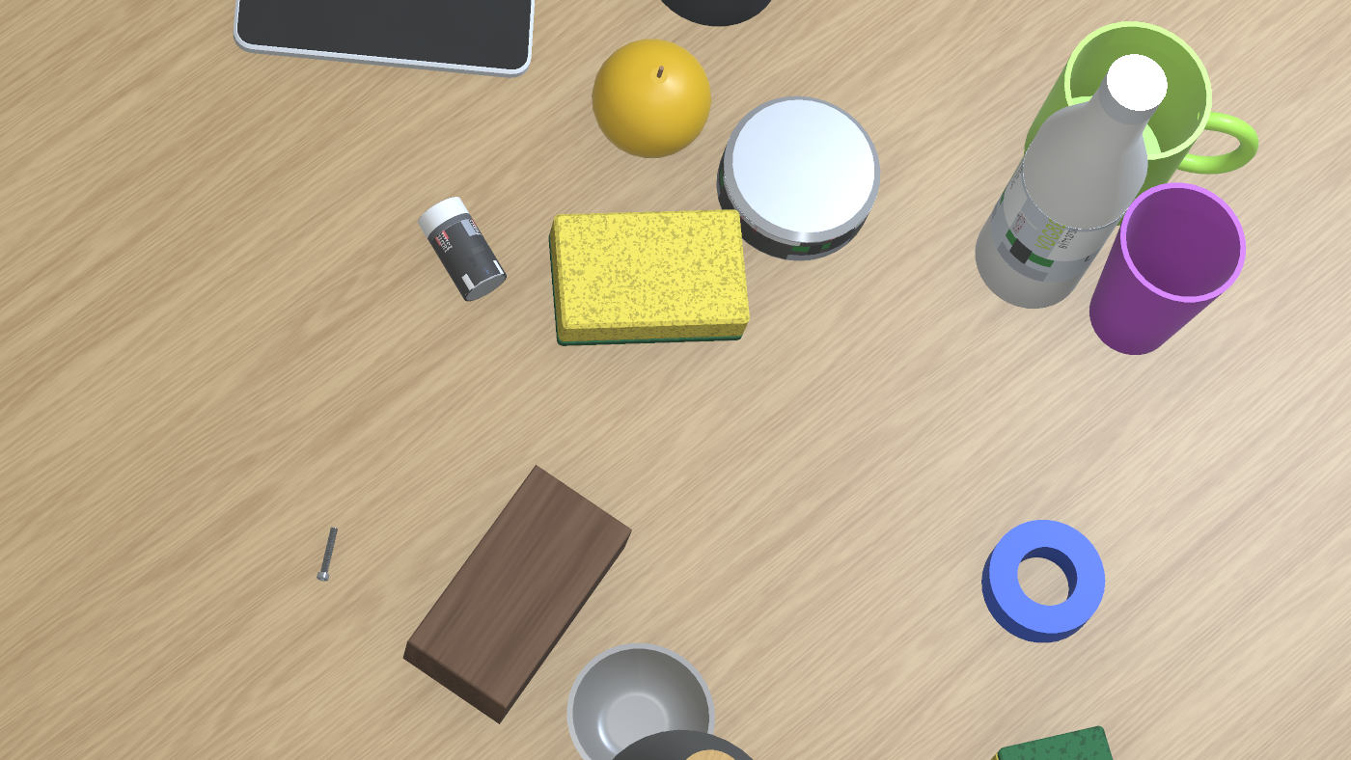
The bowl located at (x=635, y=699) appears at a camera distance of one hundred ninety centimetres.
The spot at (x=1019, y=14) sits two hundred seven centimetres from the camera.
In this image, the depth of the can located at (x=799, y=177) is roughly one hundred ninety-eight centimetres.
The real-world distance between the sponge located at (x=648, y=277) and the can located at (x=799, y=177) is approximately ten centimetres.
